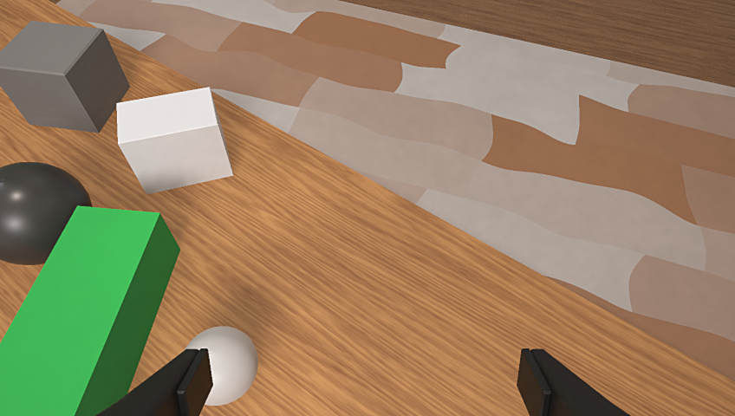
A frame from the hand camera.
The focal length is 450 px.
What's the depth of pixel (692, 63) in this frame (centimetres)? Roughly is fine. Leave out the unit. 146
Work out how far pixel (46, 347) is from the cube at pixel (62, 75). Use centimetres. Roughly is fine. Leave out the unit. 18
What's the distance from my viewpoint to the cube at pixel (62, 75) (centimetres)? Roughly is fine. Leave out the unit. 29
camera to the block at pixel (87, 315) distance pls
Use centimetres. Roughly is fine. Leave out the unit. 21
